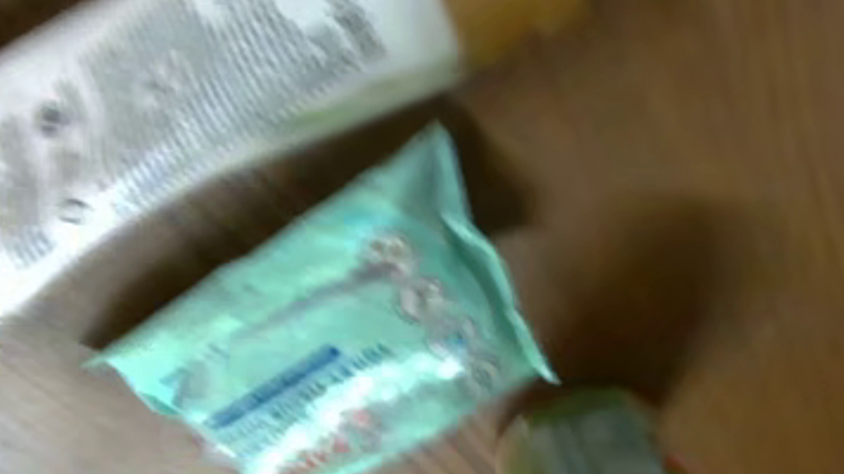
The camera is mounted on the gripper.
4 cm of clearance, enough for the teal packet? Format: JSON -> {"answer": false}
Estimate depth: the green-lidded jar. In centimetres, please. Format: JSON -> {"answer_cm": 26.1}
